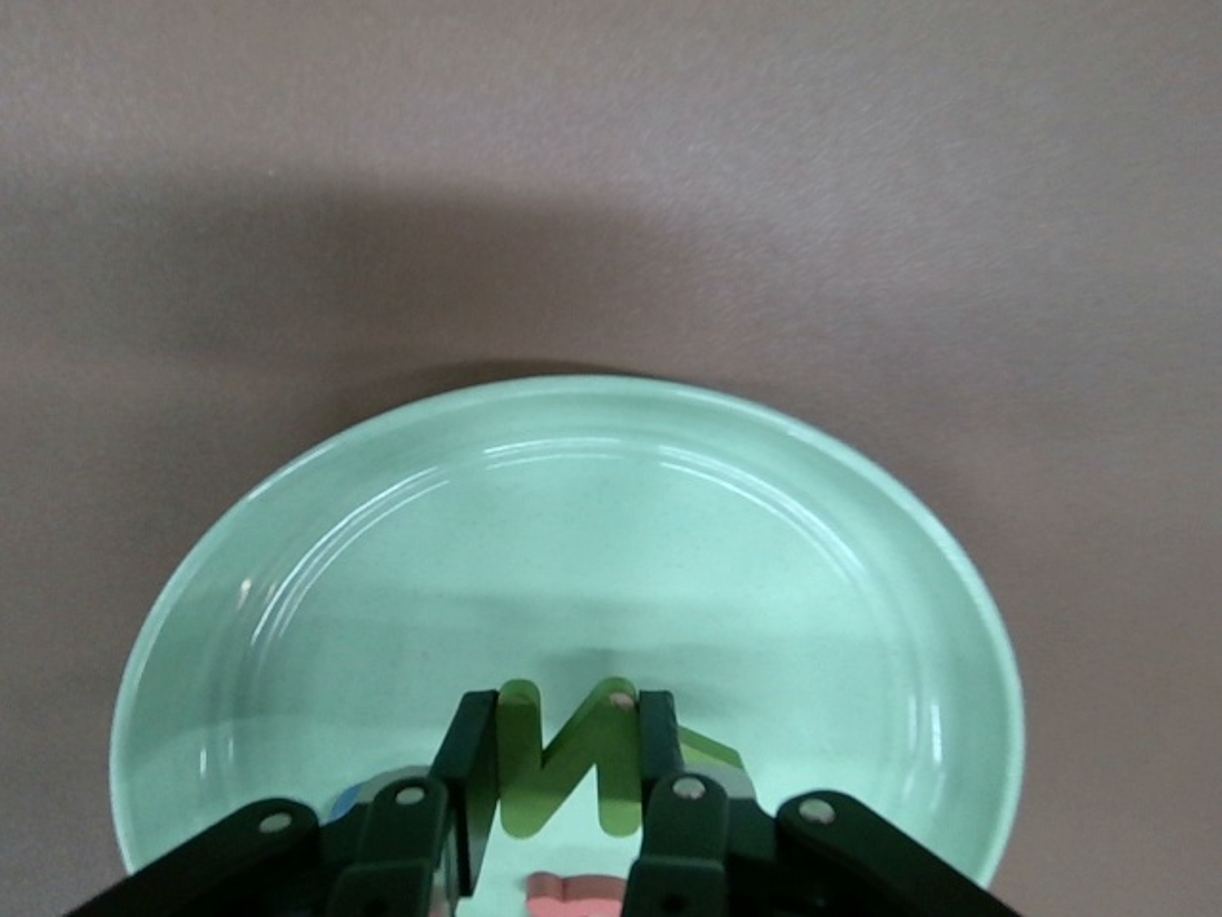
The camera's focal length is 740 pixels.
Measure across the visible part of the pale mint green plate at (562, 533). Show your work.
Real size: about 17.0 cm
Opposite edges: (150, 617), (1005, 633)
Apparent size = sqrt((1005 - 150)^2 + (633 - 617)^2) = 855 px
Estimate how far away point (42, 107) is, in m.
0.138
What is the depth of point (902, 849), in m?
0.099
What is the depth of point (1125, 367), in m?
0.165
